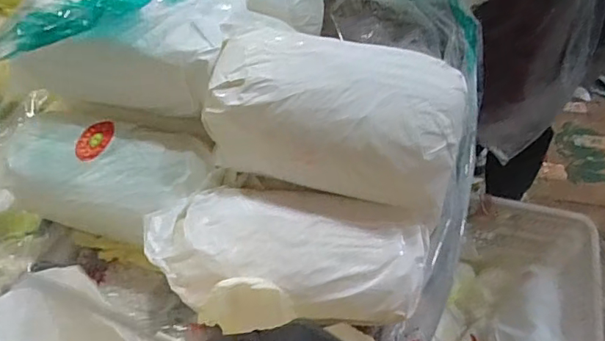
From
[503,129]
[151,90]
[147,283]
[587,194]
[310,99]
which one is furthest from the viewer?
[587,194]

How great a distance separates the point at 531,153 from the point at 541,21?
527 mm

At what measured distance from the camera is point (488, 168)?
141.3 centimetres

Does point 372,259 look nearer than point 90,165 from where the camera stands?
Yes

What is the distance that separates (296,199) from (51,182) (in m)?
0.226

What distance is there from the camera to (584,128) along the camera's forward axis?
1.699 meters

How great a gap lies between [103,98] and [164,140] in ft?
0.241

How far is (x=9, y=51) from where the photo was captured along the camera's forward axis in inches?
16.43

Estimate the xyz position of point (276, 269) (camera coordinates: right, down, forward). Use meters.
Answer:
(-0.021, 0.081, 0.434)

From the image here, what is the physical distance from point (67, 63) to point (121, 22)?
0.258ft

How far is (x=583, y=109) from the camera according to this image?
1716 mm

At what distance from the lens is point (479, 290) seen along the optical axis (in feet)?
3.970

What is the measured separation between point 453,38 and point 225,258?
1.413ft

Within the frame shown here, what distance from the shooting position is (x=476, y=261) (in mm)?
1307

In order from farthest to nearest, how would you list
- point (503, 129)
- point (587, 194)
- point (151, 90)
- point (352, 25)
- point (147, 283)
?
1. point (587, 194)
2. point (503, 129)
3. point (352, 25)
4. point (147, 283)
5. point (151, 90)

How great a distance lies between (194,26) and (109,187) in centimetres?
16.5

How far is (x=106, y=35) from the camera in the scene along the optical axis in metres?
0.455

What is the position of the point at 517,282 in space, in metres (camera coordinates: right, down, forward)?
(0.471, 0.244, 1.147)

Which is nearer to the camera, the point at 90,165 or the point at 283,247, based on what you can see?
the point at 283,247

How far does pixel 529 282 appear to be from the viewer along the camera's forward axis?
3.695 feet

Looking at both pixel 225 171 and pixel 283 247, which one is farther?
pixel 225 171

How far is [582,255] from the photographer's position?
1.153 meters

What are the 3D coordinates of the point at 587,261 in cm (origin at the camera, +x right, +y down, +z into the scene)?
(62.3, 19.9, 114.9)
